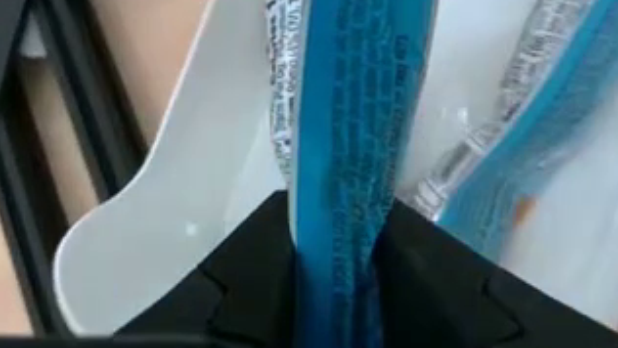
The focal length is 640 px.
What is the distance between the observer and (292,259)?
81mm

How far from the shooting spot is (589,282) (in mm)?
202

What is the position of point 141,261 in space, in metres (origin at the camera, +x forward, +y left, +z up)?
(0.210, 0.055, -0.028)

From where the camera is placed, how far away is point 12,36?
0.288 meters

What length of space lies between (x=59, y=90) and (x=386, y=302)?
0.248 metres

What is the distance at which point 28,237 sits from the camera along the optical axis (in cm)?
28.3

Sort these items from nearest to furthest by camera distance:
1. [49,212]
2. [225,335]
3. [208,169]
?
[225,335] → [208,169] → [49,212]

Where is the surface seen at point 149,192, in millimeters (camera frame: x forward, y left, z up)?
(216, 55, -6)

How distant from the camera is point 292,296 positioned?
8.0 cm

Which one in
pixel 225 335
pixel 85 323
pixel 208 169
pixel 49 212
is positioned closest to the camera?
pixel 225 335

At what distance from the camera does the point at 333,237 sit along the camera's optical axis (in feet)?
0.262

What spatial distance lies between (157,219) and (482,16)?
132mm

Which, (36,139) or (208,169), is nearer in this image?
(208,169)

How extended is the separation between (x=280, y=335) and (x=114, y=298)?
145 millimetres

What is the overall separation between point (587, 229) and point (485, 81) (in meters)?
0.057

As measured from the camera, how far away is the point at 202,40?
20.5 cm

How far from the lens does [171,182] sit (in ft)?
0.726

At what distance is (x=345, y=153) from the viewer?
0.252 feet

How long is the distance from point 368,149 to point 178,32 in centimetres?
21.5

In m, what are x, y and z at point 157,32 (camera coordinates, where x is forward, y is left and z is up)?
(0.278, 0.069, 0.064)

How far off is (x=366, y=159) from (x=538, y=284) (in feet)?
0.495

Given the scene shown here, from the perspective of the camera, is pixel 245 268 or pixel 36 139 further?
pixel 36 139

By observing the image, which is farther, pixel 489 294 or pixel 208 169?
pixel 208 169
